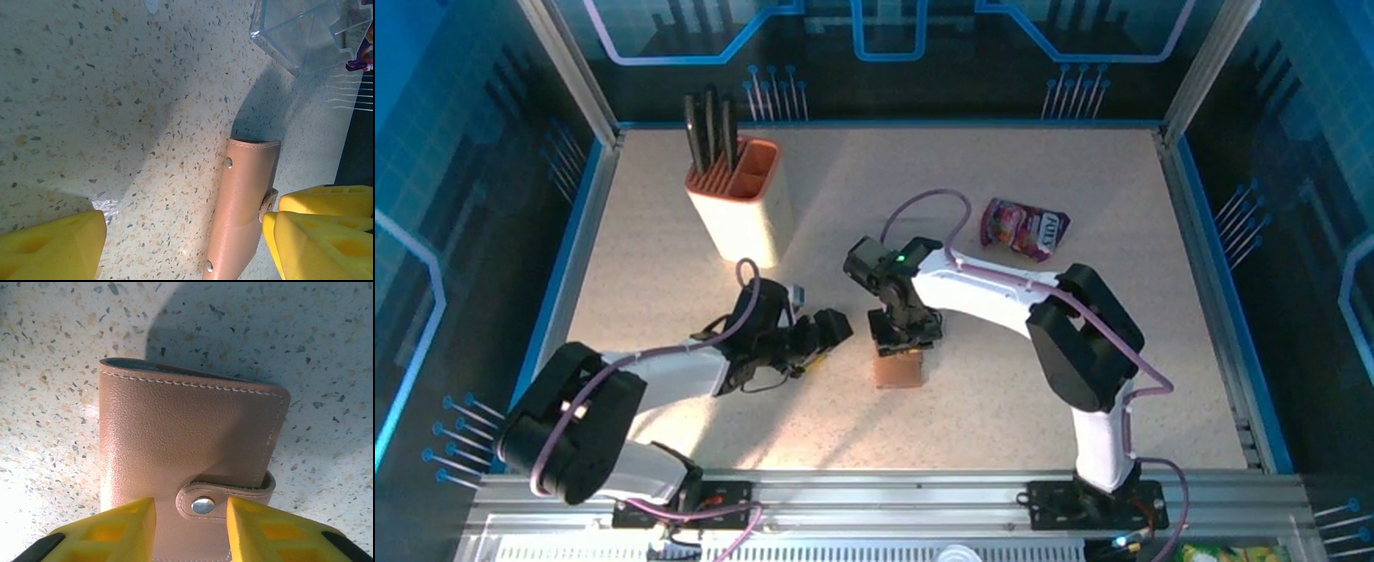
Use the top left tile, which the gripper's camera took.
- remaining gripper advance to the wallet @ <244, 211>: 4.7 cm.
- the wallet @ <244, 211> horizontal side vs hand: Right.
